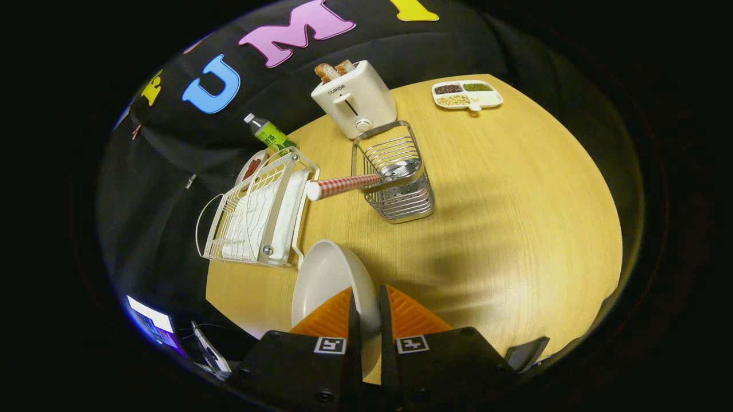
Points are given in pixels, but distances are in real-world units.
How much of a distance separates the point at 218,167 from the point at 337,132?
0.83 m

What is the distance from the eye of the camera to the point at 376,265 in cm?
23.2

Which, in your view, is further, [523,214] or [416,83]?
[416,83]

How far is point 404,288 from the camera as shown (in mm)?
202

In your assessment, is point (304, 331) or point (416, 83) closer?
point (304, 331)

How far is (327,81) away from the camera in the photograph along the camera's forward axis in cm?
28.6

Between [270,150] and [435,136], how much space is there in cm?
67.8

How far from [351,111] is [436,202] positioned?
0.25 metres

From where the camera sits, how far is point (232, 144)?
65.8 centimetres

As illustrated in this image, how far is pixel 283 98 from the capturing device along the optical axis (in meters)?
0.51

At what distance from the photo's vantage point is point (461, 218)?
21.3 cm

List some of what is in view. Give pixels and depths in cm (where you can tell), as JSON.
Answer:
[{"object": "wire basket", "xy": [395, 171]}, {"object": "spoon", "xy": [349, 182], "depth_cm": 13.6}, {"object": "plate", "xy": [326, 280]}, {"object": "dish rack", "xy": [257, 212], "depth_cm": 42.3}, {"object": "wooden table", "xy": [515, 217], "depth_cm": 17.9}]

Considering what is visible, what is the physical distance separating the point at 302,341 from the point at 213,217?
1.16 metres

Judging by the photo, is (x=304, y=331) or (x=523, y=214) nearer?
(x=304, y=331)

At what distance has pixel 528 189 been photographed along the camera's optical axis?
0.18m

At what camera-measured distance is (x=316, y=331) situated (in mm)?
78

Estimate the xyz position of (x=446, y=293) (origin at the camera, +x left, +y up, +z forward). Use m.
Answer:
(-0.082, -0.101, 0.178)

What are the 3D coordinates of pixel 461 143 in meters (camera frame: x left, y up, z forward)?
(-0.151, 0.136, 0.269)
